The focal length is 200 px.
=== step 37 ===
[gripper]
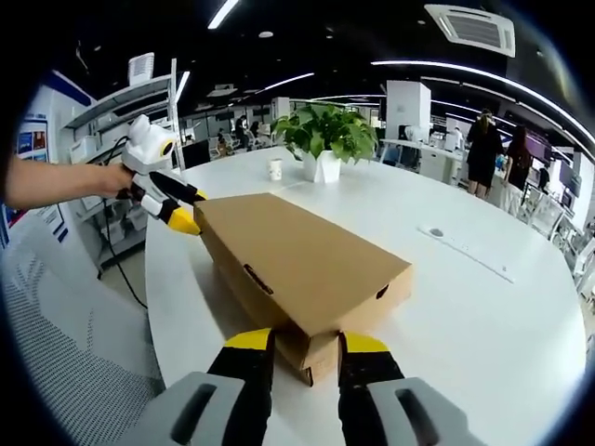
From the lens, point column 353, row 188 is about 0.67 m away.
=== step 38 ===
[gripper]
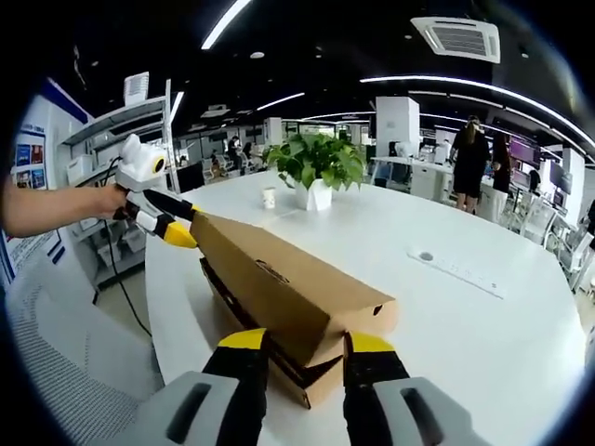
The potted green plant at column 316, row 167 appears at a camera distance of 0.64 m.
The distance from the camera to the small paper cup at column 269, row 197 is 0.78 m.
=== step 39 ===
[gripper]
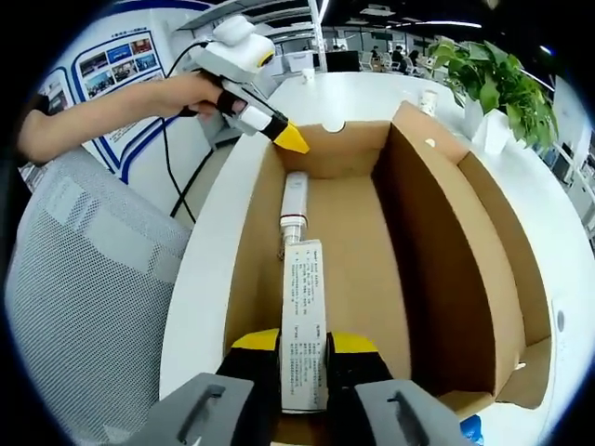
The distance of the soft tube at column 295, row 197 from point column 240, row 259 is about 0.12 m.
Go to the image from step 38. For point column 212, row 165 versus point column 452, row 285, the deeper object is point column 212, row 165.
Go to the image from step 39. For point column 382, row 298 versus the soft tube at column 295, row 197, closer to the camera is point column 382, row 298.
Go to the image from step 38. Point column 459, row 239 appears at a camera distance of 0.51 m.
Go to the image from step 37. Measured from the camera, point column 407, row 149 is 3.45 m away.
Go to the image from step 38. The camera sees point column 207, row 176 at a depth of 4.66 m.
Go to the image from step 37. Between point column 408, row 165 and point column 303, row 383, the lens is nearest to point column 303, row 383.
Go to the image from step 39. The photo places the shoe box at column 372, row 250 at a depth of 0.21 m.
